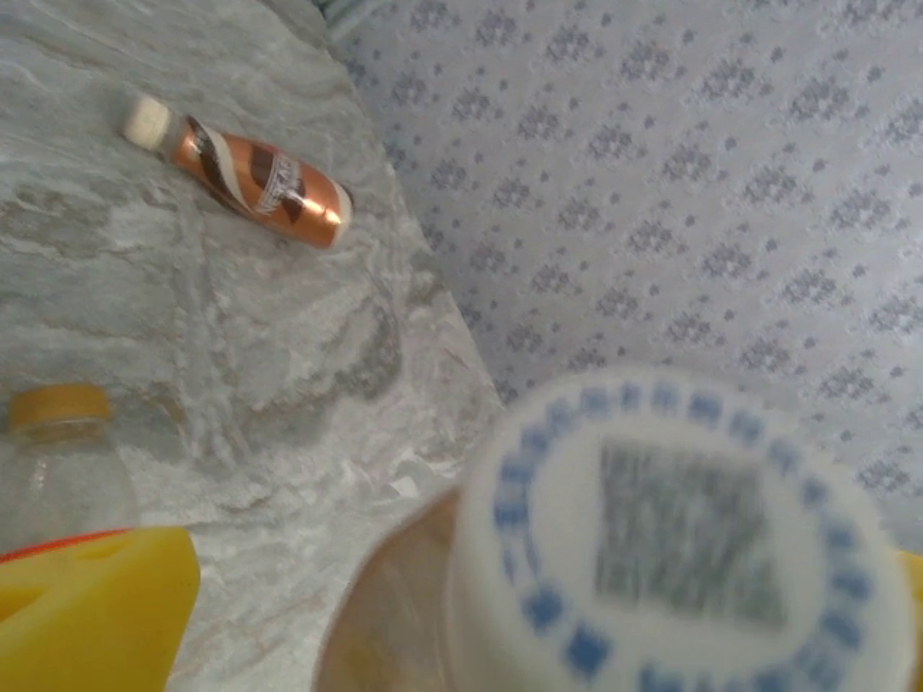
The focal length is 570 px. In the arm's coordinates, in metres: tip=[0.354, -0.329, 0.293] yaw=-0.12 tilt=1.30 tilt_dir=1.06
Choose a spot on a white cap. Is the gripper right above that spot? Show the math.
White cap: pixel (147, 123)
Spot straight below the gripper: left of the picture
Offset right in the picture: about -0.043 m (as if seen from straight overhead; perspective puts the point's pixel right of the landing spot)
Offset up in the picture: about 0.312 m
Picture right, in the arm's axes = (cos(yaw), sin(yaw)) = (cos(-0.12), sin(-0.12)) = (0.993, -0.120)
Picture up, in the arm's axes = (-sin(yaw), cos(yaw)) = (0.120, 0.993)
Move = offset right * picture right + offset up * picture up = -0.043 * (0.993, -0.120) + 0.312 * (0.120, 0.993) = (-0.005, 0.315) m
Goal = tip + move = (0.354, -0.329) + (-0.005, 0.315) = (0.349, -0.014) m
Length of the move = sqrt((-0.005)^2 + 0.315^2) = 0.315 m
Lined up (within 0.02 m)? 0.315 >= 0.02, so no
